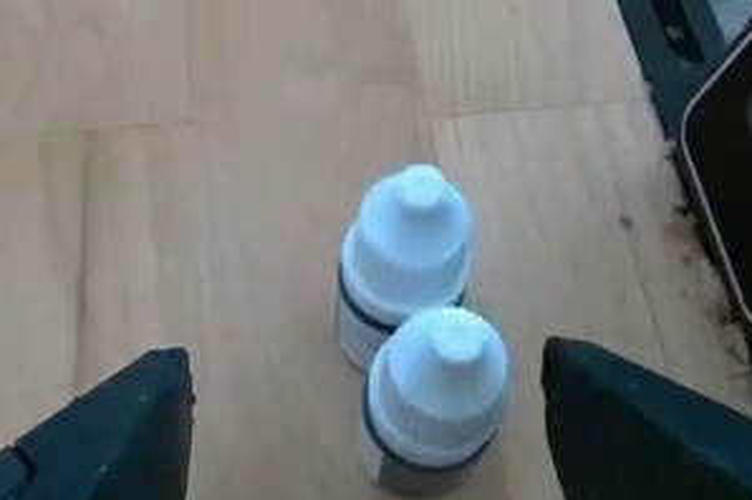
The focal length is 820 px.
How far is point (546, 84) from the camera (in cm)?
16.2
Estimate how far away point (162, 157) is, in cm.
15.6
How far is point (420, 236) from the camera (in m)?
0.100
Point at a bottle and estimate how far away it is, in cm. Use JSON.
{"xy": [407, 246], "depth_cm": 10.1}
